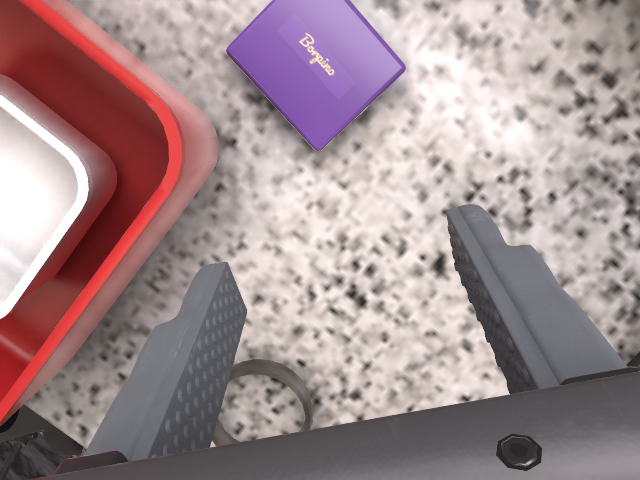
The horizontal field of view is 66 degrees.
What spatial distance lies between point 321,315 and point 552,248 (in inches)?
5.38

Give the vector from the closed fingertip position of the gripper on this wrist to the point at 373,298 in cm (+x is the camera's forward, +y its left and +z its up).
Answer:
(13.5, -2.5, -2.7)

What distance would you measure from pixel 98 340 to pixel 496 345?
26.5cm

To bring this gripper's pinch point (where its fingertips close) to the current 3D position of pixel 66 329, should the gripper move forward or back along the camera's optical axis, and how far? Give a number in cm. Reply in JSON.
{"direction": "forward", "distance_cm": 5.0}

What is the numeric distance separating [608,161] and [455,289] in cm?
10.7

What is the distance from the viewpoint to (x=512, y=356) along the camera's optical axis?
0.092 meters

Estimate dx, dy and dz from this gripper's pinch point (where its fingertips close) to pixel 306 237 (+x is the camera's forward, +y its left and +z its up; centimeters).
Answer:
(12.9, 1.4, 0.9)

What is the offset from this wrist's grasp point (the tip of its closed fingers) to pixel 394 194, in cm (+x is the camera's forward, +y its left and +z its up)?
(12.1, -3.5, 3.3)

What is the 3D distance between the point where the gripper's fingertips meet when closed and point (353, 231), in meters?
0.128

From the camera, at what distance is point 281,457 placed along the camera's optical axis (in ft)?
0.205

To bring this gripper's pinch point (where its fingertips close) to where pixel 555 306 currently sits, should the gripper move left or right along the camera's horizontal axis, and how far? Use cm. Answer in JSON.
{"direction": "right", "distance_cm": 3.8}

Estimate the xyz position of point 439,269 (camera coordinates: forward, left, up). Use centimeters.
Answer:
(28.1, -6.9, -1.7)

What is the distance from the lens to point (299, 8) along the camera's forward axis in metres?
0.240

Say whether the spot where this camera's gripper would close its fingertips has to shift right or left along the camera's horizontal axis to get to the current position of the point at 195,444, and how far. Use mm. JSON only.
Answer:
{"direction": "left", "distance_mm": 33}

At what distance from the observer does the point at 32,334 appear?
0.299 m

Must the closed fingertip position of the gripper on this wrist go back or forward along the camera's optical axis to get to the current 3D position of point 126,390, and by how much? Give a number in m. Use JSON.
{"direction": "back", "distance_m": 0.047}

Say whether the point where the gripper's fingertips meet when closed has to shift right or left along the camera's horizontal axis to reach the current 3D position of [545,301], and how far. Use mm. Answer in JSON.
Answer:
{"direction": "right", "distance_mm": 37}

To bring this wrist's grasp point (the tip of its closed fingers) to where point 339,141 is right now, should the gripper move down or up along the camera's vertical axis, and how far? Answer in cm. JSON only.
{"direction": "up", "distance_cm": 6.1}

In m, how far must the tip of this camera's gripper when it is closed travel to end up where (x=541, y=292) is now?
0.067

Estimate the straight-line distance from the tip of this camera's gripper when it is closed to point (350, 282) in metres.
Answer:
0.135
